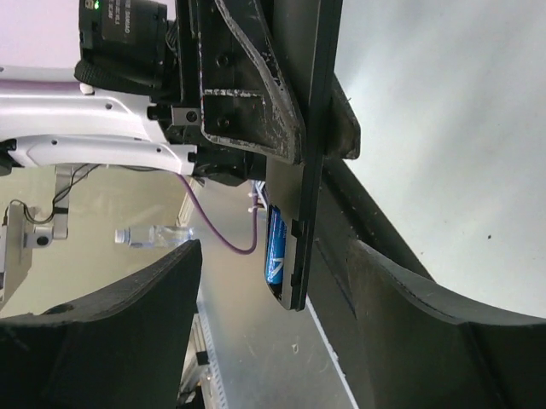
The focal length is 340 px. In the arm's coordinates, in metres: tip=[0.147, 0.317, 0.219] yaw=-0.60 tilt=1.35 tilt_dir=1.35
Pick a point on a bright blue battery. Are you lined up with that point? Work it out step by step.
Bright blue battery: at (277, 227)
Going straight down, the gripper lands at: (289, 245)
Offset right in the image: about -0.010 m
Offset up in the image: about 0.010 m
Image right, in the arm's axes = (cos(yaw), sin(yaw)) = (cos(-0.60), sin(-0.60)) = (0.825, -0.565)
Image up, in the arm's axes = (-sin(yaw), cos(yaw)) = (0.565, 0.825)
Move = offset right * image right + offset up * image up = -0.010 * (0.825, -0.565) + 0.010 * (0.565, 0.825) = (-0.003, 0.014) m
Target = tip + move = (0.147, 0.317) + (-0.003, 0.014) = (0.144, 0.331) m
Distance to move = sqrt((-0.003)^2 + 0.014^2) = 0.014 m
Lined up (within 0.02 m)? 0.014 < 0.02, so yes
